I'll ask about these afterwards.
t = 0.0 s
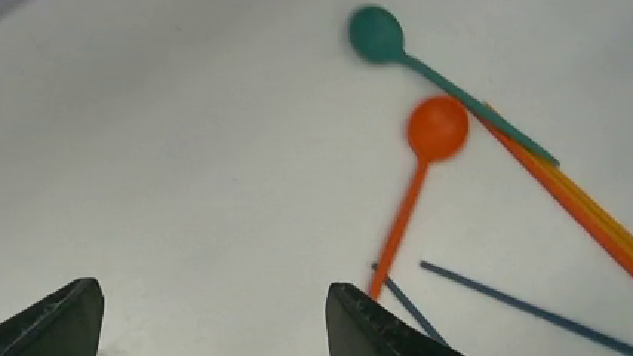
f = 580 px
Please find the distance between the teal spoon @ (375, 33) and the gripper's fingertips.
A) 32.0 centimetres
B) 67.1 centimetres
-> A) 32.0 centimetres
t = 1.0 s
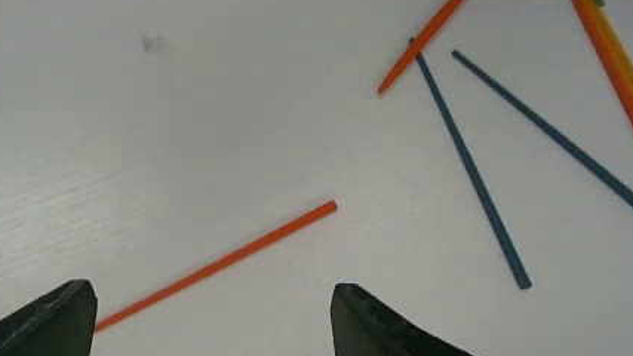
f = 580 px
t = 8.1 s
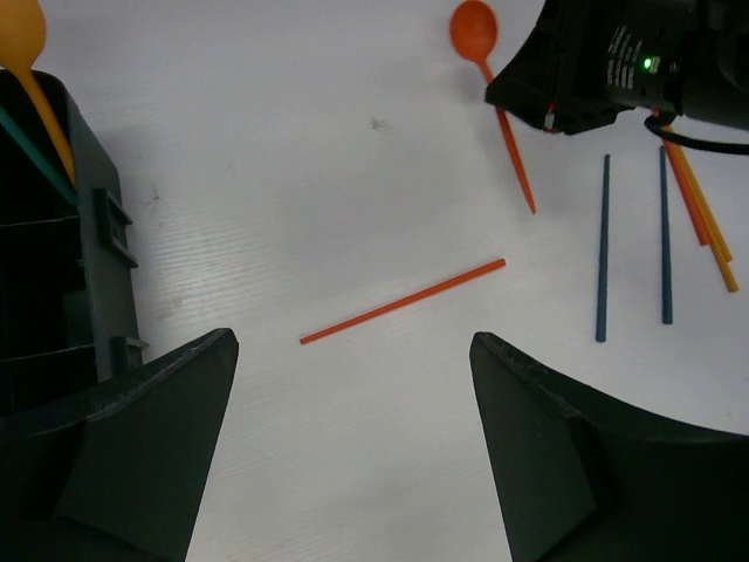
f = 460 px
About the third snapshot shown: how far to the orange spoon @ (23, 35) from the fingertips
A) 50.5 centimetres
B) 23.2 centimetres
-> B) 23.2 centimetres
